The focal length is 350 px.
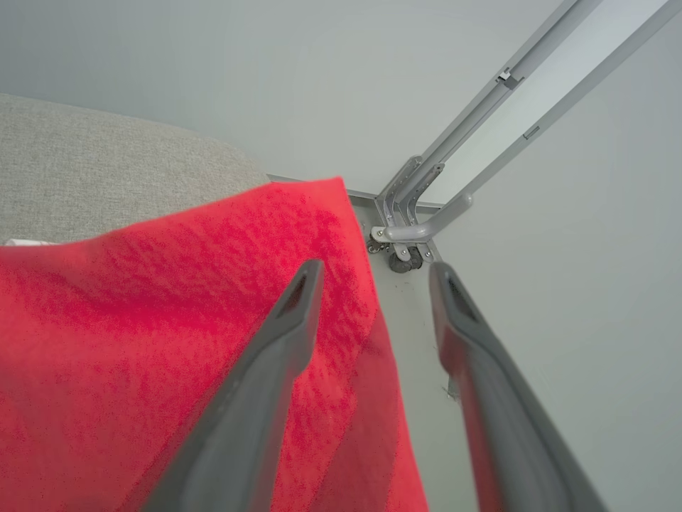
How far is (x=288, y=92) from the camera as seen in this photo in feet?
2.093

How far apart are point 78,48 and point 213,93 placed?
181 mm

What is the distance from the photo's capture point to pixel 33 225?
0.226m

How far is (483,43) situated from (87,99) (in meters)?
0.711

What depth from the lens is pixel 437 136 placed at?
86.4cm

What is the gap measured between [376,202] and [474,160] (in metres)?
0.305

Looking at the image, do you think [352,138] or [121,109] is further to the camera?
[352,138]

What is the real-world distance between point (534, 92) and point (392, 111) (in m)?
0.382

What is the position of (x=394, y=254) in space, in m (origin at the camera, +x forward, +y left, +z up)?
(0.872, -0.136, 0.003)

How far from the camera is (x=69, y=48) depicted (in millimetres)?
489

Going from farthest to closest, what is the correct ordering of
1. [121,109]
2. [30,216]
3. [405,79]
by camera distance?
1. [405,79]
2. [121,109]
3. [30,216]

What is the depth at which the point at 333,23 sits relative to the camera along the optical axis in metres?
0.560

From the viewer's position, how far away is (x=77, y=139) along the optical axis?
0.285 meters

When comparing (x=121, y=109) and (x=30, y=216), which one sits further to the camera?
(x=121, y=109)

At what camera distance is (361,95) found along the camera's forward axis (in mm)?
695

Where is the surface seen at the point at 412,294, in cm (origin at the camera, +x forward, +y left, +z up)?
(85.6, -17.8, -9.6)

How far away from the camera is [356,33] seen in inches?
22.99

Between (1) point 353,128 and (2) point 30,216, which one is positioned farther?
(1) point 353,128

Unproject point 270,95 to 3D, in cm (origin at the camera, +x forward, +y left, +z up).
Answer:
(63.5, 12.5, 28.7)

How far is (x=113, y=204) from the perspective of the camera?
26.3cm

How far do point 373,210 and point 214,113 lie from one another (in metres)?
0.486

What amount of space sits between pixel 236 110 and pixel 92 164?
410 millimetres

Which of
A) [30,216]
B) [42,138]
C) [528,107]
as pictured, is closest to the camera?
[30,216]
